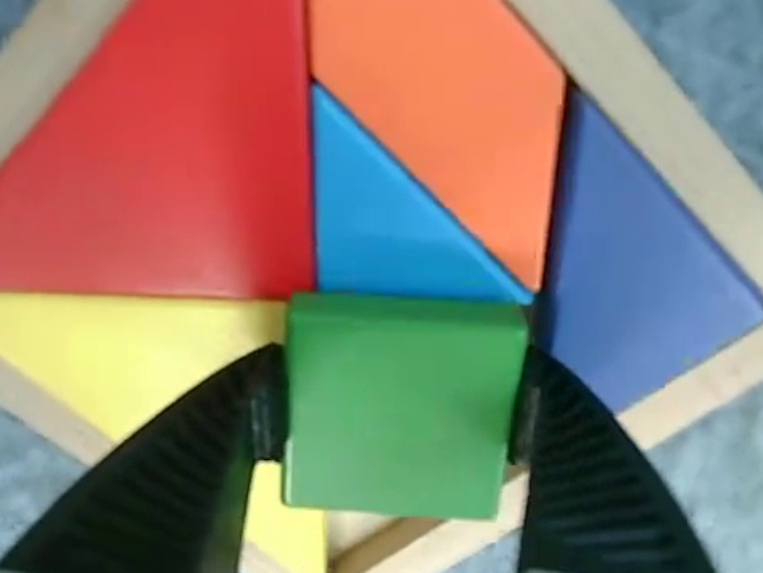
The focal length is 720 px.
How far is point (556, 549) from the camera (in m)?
0.083
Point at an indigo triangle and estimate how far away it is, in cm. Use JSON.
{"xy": [636, 267], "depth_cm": 11.4}
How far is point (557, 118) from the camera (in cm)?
10.4
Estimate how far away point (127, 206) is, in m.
0.113
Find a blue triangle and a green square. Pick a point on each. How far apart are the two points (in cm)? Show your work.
Blue triangle: pixel (377, 226), depth ≈ 11.2 cm
Green square: pixel (404, 403), depth ≈ 11.3 cm
Offset across the image ≈ 2.8 cm
Depth offset = 11.3 - 11.2 = 0.1 cm
Distance = sqrt(offset across the image^2 + depth offset^2) = sqrt(2.8^2 + 0.1^2) = 2.8 cm
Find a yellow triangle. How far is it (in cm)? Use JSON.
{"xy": [123, 362], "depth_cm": 12.8}
